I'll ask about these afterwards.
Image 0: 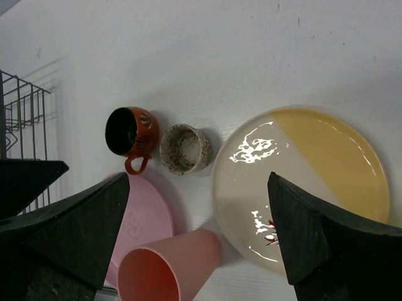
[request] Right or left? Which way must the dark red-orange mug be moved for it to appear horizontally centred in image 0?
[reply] right
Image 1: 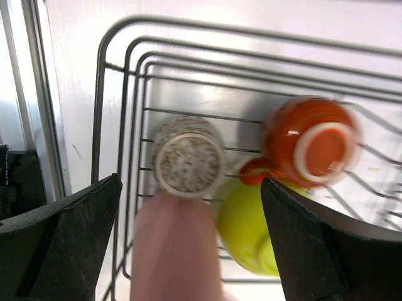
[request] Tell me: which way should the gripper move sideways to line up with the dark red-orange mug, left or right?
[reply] right
